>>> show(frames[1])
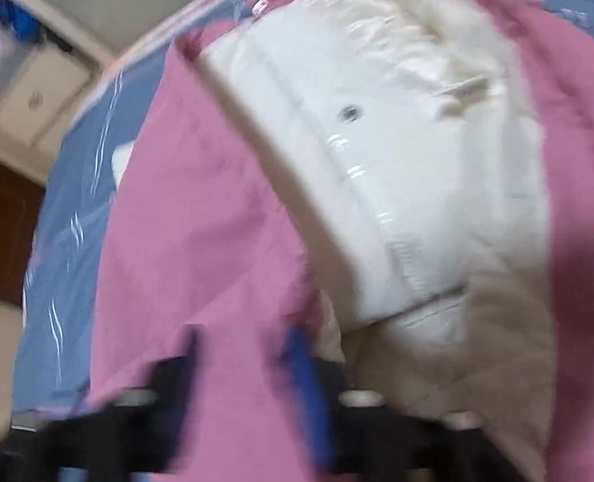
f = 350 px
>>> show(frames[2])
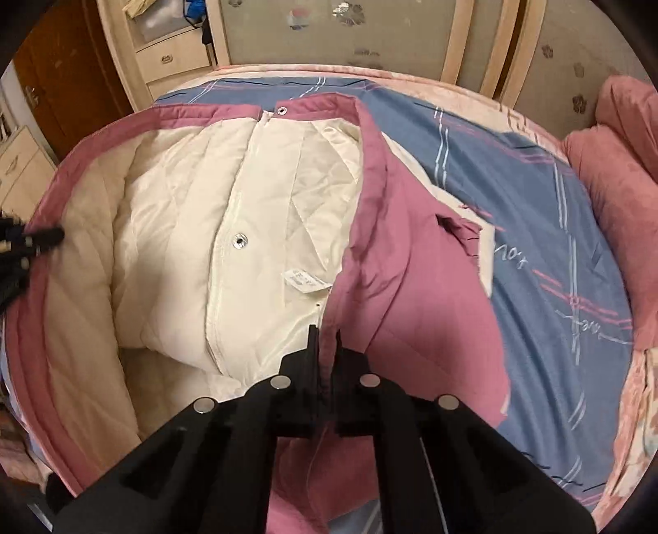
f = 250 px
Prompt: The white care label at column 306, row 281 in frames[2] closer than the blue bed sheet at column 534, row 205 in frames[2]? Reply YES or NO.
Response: YES

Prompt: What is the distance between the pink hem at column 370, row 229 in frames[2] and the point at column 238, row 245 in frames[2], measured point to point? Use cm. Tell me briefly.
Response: approx 9.9 cm

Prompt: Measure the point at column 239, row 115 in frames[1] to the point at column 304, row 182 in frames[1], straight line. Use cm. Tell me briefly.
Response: My estimate is 6.8 cm.

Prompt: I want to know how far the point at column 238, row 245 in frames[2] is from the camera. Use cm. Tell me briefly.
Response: Looks like 17.9 cm.

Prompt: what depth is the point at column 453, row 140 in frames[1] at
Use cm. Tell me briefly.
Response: Roughly 15.4 cm.

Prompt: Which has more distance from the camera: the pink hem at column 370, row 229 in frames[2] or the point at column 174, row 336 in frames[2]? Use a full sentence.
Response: The point at column 174, row 336 in frames[2], it's more distant.

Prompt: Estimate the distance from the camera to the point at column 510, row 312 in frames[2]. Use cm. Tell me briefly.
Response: 24.3 cm or so.

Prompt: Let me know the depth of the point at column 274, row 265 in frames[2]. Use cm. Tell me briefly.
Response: 17.4 cm or so.

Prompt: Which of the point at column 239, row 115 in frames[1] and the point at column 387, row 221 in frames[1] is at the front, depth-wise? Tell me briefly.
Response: The point at column 387, row 221 in frames[1] is closer.

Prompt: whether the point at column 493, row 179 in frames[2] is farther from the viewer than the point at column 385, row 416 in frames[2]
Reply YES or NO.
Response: YES

